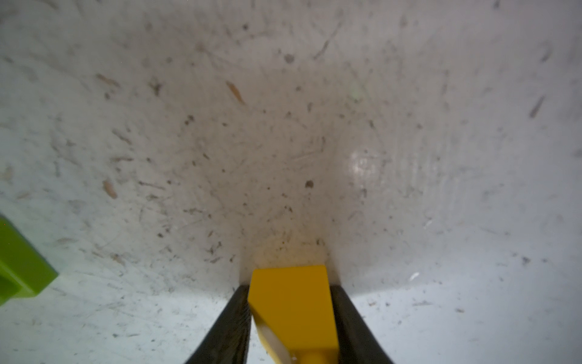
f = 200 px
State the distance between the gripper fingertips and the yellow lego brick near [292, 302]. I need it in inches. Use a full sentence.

The yellow lego brick near [292, 302] lies roughly 1.0 inches from the fingertips.

